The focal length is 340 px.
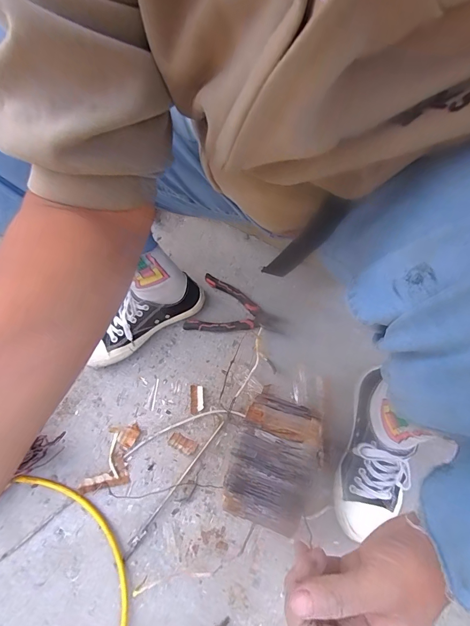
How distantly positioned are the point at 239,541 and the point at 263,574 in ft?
0.175

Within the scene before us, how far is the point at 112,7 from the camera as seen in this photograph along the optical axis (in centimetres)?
17.2

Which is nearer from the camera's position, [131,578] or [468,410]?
[468,410]

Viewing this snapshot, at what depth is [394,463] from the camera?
454mm

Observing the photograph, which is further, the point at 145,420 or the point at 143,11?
the point at 145,420

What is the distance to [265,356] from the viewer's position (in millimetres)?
619

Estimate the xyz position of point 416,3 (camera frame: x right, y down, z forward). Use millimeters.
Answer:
(66, -113, 125)

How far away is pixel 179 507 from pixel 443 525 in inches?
16.51

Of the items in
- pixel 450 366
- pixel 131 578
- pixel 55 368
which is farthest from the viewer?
pixel 131 578

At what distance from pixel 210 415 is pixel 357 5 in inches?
21.85

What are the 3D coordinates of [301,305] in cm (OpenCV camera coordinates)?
(12.6, -1.4, 64.8)

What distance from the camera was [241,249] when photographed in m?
0.723

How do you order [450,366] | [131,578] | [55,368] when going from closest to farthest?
[450,366]
[55,368]
[131,578]

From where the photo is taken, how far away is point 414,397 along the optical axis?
0.228m

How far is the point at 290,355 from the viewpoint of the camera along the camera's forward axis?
620 mm

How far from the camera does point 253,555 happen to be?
1.652 feet

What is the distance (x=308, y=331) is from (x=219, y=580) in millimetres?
409

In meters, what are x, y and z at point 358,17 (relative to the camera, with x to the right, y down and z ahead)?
(0.047, -0.112, 0.129)

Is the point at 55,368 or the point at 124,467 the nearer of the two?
the point at 55,368

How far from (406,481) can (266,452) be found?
0.680 feet

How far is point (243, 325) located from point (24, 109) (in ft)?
1.604

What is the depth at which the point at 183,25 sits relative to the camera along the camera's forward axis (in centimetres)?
17.5

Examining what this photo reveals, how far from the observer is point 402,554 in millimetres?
217
